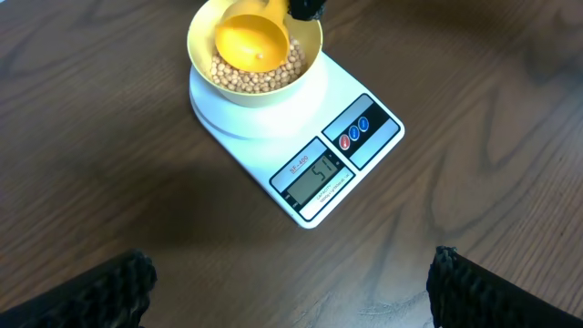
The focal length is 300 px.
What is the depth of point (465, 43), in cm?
36.6
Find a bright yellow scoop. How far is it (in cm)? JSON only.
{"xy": [251, 36], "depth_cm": 25.2}
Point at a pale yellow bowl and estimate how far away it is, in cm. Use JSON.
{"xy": [304, 30], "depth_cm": 28.4}
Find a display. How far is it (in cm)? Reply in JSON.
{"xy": [322, 169], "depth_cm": 28.8}
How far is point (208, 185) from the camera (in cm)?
29.9
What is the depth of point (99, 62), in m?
0.345
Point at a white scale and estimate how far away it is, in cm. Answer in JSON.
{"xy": [308, 144], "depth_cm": 29.3}
